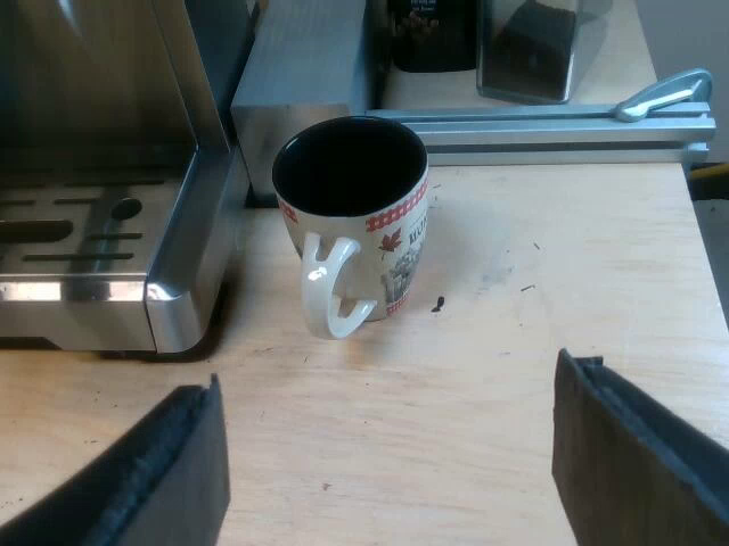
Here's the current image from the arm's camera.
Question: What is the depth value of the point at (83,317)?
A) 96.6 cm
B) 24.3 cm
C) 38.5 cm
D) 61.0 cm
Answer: C

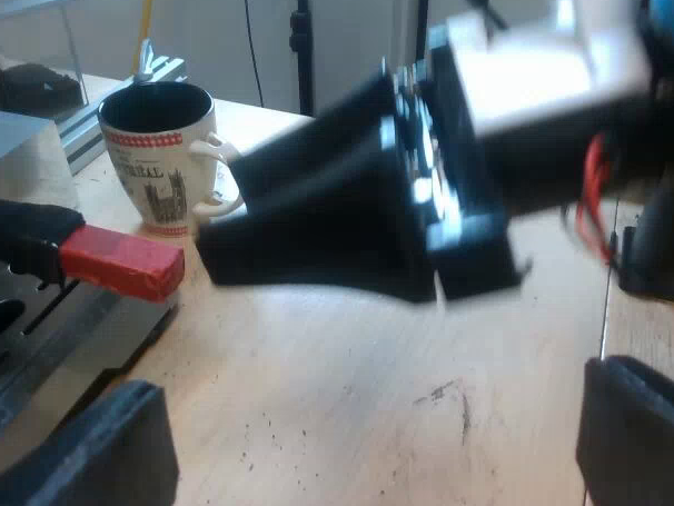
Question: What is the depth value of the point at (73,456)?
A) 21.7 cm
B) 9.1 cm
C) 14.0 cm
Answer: B

